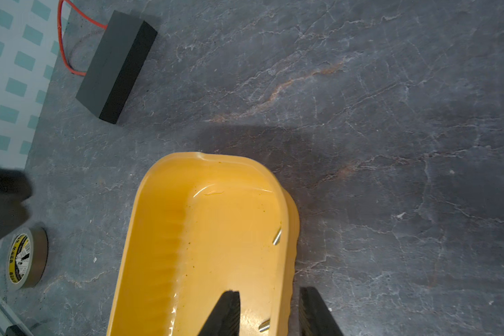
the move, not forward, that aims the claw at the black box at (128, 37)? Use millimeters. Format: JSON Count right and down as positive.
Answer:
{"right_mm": -229, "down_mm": -115}
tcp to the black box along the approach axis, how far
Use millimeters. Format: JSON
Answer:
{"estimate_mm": 356}
